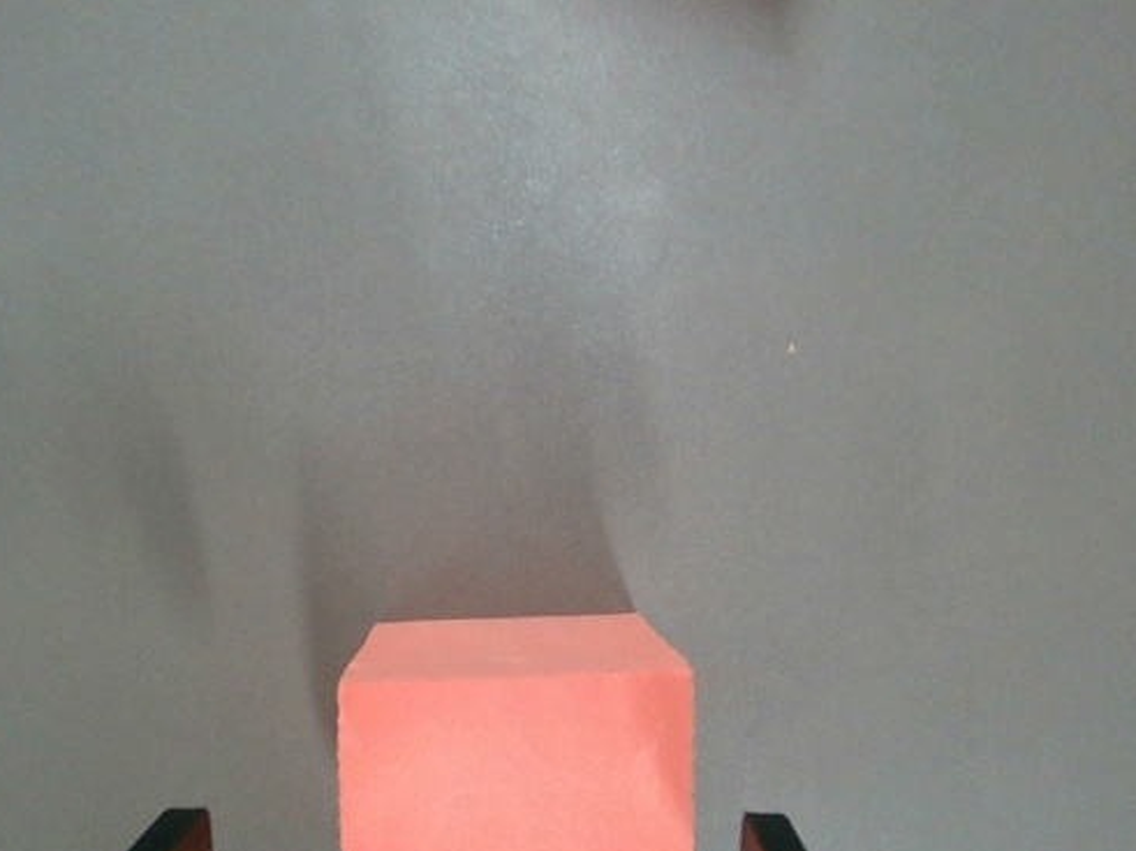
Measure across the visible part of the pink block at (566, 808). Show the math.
Actual size ≈ 6.1 cm
Edges: (340, 814), (692, 805)
Size in pixels = √((692 − 340)² + (814 − 805)²) = 352 px
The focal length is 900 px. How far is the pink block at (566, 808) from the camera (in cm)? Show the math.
Distance from the camera = focal length × actual size ÷ size in pixels = 900 × 6.1 ÷ 352 = 15.6 cm
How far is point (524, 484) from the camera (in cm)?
20.9
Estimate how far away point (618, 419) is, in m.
0.208
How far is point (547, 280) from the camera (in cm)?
20.5
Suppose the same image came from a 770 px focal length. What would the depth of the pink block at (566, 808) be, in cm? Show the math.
Distance from the camera = focal length × actual size ÷ size in pixels = 770 × 6.1 ÷ 352 = 13.3 cm
